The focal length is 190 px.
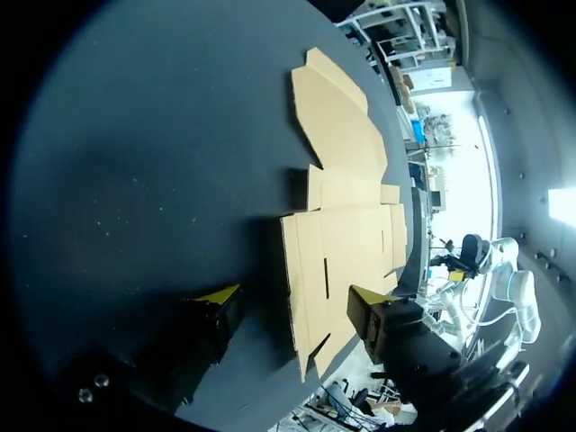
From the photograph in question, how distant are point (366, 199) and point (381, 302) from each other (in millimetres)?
217

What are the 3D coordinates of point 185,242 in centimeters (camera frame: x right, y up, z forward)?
(-6.0, -1.1, 9.0)

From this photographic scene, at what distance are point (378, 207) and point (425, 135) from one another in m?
4.687

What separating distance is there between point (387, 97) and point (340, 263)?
2.173 ft

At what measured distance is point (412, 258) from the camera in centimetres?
108.3

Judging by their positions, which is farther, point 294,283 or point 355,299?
point 294,283

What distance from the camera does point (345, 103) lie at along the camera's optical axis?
0.782ft

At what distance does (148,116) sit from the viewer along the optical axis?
0.223 feet

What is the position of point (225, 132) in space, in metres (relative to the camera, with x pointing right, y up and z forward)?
(-0.045, 0.058, 0.106)

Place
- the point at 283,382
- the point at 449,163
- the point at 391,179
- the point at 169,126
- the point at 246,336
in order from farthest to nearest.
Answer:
1. the point at 449,163
2. the point at 391,179
3. the point at 283,382
4. the point at 246,336
5. the point at 169,126

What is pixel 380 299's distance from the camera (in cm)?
8.2

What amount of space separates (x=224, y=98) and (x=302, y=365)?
237mm

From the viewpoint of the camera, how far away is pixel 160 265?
0.078 meters

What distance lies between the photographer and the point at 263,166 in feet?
0.427

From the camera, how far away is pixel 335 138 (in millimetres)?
207

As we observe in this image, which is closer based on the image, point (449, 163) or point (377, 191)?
point (377, 191)

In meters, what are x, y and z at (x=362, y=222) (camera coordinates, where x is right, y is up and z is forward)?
(0.093, -0.001, 0.255)

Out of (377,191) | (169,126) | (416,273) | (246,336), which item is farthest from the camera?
(416,273)

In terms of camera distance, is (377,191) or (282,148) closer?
(282,148)

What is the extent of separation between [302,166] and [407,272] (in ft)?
4.207

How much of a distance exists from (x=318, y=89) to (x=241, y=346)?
0.268 meters

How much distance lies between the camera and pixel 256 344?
0.119 metres

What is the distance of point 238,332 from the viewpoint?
10.9 cm
